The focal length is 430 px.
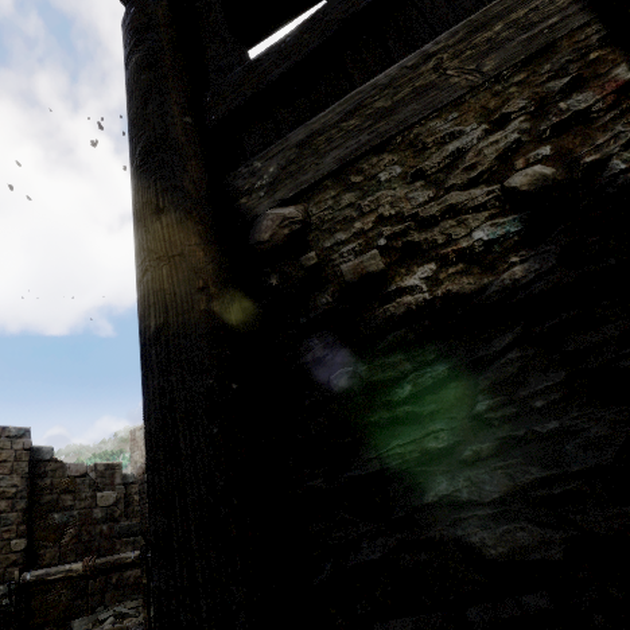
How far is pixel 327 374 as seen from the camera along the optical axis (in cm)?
196

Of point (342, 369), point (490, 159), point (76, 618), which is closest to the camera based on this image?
point (342, 369)

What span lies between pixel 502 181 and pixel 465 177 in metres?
0.16

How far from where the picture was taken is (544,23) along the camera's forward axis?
213 cm

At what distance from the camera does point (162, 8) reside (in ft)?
10.9

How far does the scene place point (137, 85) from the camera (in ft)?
9.51

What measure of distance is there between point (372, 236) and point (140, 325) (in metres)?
1.23

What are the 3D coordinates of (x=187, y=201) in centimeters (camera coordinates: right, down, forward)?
(-72, -64, 240)

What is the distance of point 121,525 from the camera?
13.0 m

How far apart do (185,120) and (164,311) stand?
144 centimetres

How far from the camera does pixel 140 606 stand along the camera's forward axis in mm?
11641

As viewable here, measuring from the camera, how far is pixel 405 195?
214 cm

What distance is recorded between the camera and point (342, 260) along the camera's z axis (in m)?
2.15

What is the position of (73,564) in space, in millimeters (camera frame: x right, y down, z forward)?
(-4212, 4357, 6999)

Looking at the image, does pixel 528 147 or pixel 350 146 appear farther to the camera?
pixel 350 146

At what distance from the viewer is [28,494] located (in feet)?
37.5

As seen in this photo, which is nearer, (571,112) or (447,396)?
(447,396)

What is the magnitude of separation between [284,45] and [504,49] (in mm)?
1290

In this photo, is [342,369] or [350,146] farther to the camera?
[350,146]

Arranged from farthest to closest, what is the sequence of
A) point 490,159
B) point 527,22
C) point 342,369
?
point 527,22 → point 490,159 → point 342,369

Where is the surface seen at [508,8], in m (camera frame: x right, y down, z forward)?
(0.92, -1.47, 2.23)

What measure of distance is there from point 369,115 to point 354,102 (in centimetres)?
14

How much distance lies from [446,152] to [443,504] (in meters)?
1.55
